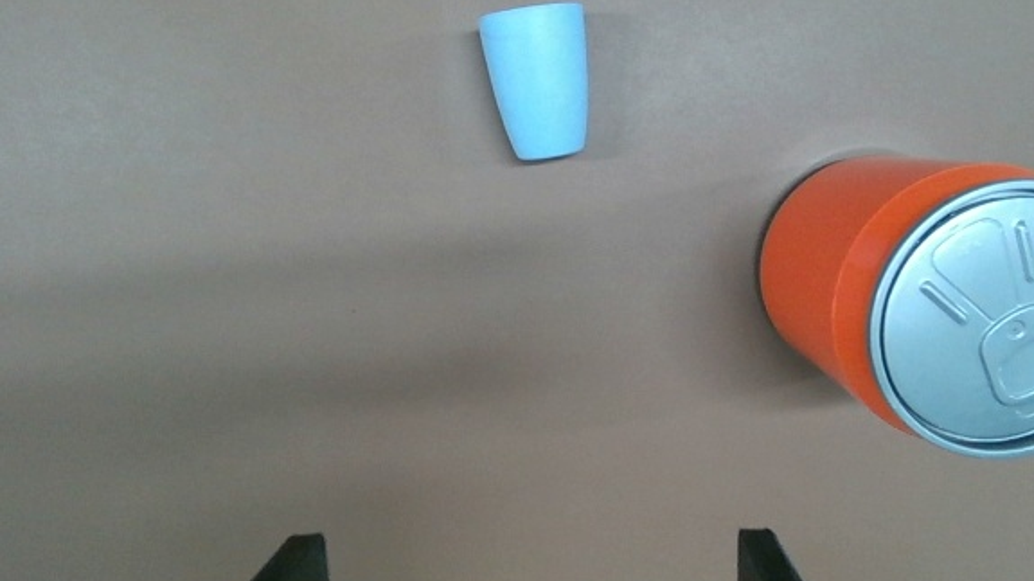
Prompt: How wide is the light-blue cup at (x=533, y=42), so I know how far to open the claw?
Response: 6.9 centimetres

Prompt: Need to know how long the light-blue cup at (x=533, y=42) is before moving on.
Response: 10.9 centimetres

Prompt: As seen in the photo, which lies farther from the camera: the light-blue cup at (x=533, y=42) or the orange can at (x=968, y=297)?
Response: the light-blue cup

